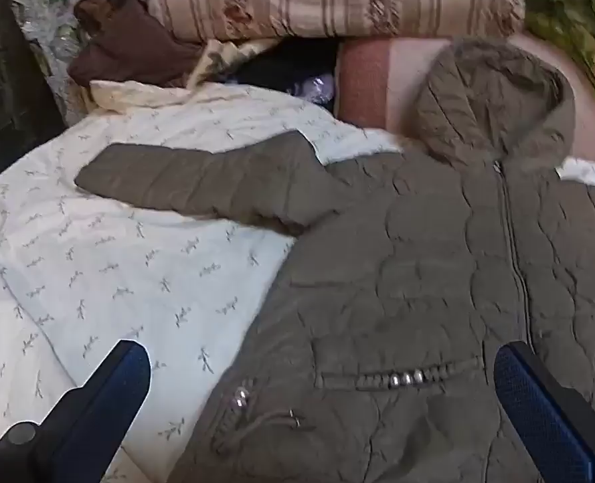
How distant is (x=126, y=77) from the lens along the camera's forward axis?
753 millimetres

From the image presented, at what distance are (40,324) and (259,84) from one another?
2.080 feet

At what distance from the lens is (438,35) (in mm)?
680

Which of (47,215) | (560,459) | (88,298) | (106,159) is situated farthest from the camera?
(106,159)

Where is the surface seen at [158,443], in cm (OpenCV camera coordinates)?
(-11.1, 15.9, 28.4)

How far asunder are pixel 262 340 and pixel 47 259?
31.3 cm

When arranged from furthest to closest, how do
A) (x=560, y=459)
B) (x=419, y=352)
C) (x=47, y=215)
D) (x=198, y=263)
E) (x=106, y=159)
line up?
1. (x=106, y=159)
2. (x=47, y=215)
3. (x=198, y=263)
4. (x=419, y=352)
5. (x=560, y=459)

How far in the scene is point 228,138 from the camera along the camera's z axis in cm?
67.9

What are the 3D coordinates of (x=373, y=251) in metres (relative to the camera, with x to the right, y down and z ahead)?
(0.079, 0.010, 0.428)

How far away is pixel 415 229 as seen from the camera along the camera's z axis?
0.46 meters

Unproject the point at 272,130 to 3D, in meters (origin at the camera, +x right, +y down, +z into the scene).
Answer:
(-0.046, -0.193, 0.702)

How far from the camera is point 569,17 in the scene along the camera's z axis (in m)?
0.60

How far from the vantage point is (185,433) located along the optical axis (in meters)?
0.29

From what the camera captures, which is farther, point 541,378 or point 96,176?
point 96,176

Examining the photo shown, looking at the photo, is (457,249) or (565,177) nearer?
(457,249)

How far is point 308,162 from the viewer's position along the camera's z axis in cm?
51.0

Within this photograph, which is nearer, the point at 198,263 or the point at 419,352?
the point at 419,352

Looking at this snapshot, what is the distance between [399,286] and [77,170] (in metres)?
0.55

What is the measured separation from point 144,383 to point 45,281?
0.41 metres

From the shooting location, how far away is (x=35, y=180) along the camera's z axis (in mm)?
577

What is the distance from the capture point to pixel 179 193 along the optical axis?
1.759 ft

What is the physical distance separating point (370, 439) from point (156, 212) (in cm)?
39.8

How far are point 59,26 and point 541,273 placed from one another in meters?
1.18
